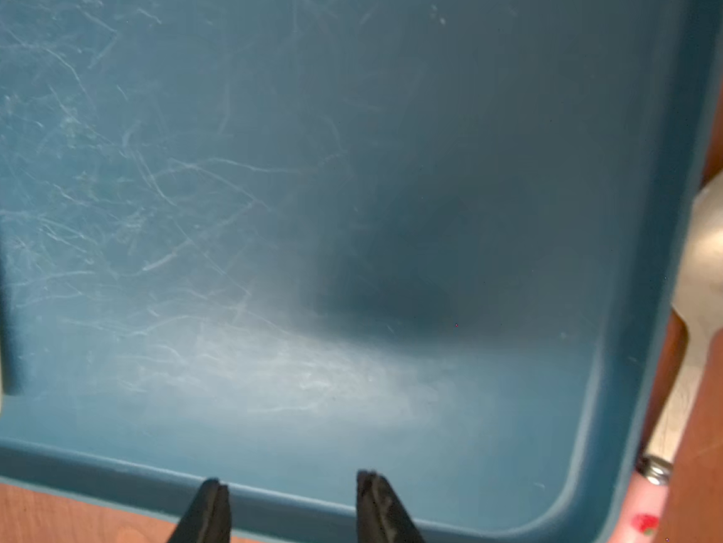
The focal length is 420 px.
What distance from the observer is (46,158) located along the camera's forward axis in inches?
5.34

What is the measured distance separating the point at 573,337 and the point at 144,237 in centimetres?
14.6

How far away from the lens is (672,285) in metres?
0.130

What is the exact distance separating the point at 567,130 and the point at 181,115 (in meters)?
0.121

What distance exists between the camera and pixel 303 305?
14.4 cm

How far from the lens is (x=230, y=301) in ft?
0.474

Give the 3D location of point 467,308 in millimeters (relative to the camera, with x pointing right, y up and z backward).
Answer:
(33, -11, -144)

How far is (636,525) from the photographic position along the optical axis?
0.147 meters

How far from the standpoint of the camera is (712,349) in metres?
0.147

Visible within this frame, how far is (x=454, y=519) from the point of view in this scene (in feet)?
0.515

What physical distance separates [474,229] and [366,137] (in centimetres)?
4.3

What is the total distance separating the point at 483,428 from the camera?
0.494 feet

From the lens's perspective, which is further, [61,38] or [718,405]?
[718,405]

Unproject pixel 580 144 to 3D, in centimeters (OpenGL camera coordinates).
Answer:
(6.3, 3.5, -13.5)

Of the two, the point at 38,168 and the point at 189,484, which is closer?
the point at 38,168

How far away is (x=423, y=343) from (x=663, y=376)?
73 mm

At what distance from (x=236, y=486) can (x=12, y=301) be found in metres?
0.109

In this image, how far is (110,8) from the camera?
12.7 centimetres

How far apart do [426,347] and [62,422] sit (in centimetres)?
14.4

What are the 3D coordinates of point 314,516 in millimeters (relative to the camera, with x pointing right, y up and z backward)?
(-19, -84, -155)
